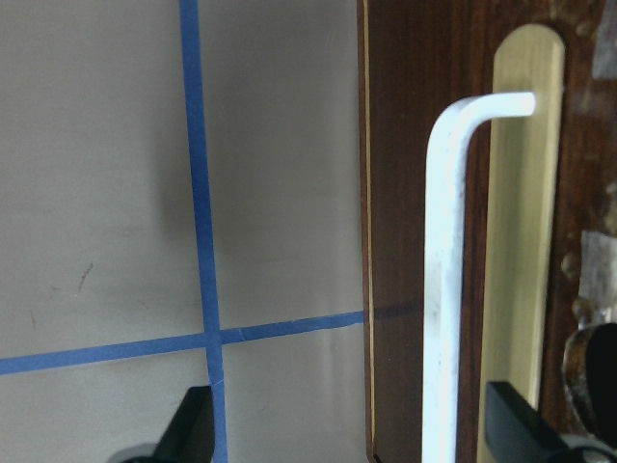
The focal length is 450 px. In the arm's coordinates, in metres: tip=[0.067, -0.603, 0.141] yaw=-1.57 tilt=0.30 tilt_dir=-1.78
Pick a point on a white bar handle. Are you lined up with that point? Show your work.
White bar handle: pixel (444, 288)
Spot straight below the gripper: (268, 283)
Gap right in the image: about 0.031 m
Gap up in the image: about 0.040 m
Image right, in the arm's axes = (cos(yaw), sin(yaw)) = (cos(-1.57), sin(-1.57)) = (0.001, -1.000)
Image up, in the arm's axes = (-sin(yaw), cos(yaw)) = (1.000, 0.001)
Move = gap right * image right + gap up * image up = 0.031 * (0.001, -1.000) + 0.040 * (1.000, 0.001) = (0.040, -0.031) m
Target = tip + move = (0.067, -0.603) + (0.040, -0.031) = (0.107, -0.634) m
Distance to move = sqrt(0.040^2 + (-0.031)^2) = 0.051 m
Lined up (within 0.02 m)? 0.051 >= 0.02, so no
